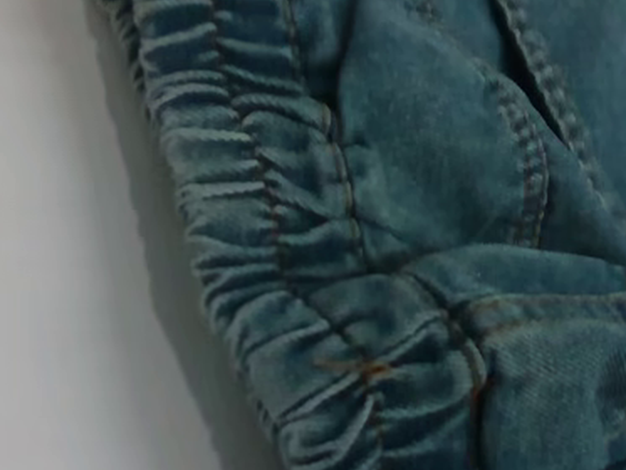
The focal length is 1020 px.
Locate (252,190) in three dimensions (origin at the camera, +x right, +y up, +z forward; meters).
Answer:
(-0.016, 0.012, 0.271)

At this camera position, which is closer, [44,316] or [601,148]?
[44,316]

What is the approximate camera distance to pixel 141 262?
27.5cm

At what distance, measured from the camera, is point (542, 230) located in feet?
1.057

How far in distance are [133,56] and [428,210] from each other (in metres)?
0.096

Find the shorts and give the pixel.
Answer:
(313,331)

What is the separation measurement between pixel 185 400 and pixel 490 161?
11.7cm

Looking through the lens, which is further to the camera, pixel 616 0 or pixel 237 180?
pixel 616 0

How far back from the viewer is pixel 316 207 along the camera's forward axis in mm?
277

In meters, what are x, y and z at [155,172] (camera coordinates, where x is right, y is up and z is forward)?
(-0.044, 0.018, 0.288)

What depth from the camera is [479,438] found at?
0.851 ft

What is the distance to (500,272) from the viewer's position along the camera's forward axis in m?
0.286

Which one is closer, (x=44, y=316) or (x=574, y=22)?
(x=44, y=316)

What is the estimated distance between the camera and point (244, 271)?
10.33 inches

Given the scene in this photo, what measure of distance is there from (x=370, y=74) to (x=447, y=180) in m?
0.039

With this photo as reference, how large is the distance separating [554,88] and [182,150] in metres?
0.147

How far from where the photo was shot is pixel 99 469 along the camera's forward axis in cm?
24.8

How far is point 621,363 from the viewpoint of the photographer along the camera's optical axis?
28.3 centimetres
